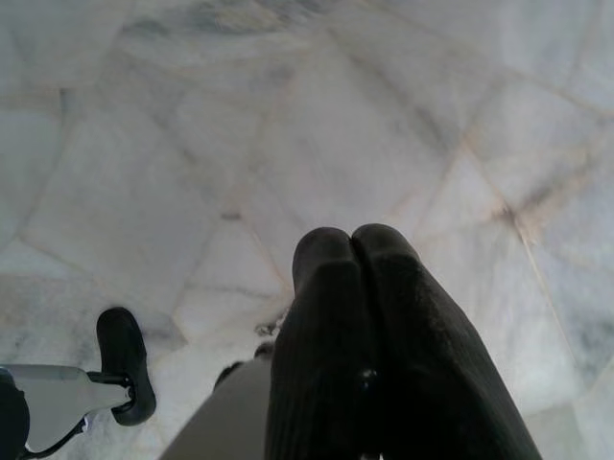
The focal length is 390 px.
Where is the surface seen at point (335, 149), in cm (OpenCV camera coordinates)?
(4.6, -12.9, 65.5)

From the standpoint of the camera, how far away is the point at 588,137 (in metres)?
0.642

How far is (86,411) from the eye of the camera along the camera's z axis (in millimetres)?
418

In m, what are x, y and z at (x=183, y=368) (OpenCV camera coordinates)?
(-0.208, 0.241, 0.646)

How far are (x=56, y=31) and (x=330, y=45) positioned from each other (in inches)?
20.36

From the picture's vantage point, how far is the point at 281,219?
0.651m

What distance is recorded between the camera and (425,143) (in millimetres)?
651

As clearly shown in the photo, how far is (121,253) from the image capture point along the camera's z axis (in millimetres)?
661

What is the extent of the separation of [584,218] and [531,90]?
23.2cm

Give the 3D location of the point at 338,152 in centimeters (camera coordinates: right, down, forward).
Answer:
(5.1, -12.2, 65.5)

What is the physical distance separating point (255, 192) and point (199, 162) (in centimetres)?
11.2

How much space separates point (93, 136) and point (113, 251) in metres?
0.208

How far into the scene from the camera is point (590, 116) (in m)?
0.643

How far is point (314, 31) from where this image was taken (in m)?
0.668

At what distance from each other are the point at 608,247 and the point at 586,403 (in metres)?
0.257

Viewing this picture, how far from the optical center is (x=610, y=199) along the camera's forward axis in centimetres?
63.6

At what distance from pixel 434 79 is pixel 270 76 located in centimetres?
28.0

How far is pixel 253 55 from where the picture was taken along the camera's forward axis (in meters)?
0.670
